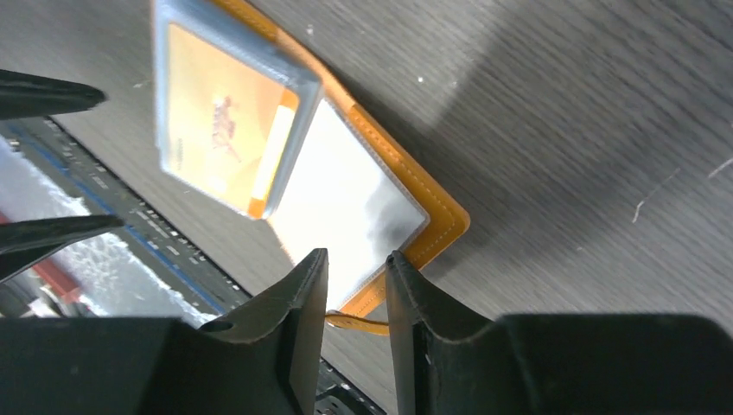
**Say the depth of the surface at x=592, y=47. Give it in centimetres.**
~9.4 centimetres

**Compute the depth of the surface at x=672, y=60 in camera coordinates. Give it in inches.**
~3.4 inches

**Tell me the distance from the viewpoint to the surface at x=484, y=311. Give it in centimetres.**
~16.9 centimetres

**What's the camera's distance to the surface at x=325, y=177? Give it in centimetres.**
~16.1 centimetres

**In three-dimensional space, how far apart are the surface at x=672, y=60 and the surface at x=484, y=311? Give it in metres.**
~0.116 metres

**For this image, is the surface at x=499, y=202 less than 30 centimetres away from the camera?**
yes

